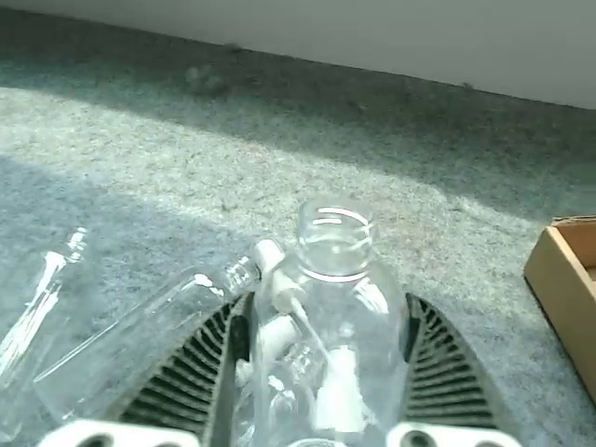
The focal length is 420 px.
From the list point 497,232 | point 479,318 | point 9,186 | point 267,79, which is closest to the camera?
point 479,318

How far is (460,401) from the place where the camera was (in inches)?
3.31

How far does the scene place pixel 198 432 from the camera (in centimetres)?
7.8

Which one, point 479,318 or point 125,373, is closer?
point 125,373

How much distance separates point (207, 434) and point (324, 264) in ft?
0.161

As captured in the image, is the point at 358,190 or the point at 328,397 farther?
the point at 358,190

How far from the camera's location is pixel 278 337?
4.51 inches

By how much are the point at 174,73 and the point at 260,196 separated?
20.4 cm

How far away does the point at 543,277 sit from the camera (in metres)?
0.237

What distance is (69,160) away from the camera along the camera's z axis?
0.328 m

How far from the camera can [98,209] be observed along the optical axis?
292mm

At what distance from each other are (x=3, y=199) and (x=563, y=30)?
459 mm

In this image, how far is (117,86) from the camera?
1.331 ft

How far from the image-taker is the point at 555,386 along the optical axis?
21.1cm

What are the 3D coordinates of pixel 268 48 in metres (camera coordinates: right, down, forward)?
(-0.043, -0.189, 0.454)

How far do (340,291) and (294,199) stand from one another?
0.195 metres

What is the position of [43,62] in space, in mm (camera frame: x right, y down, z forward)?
(-276, -168, 436)
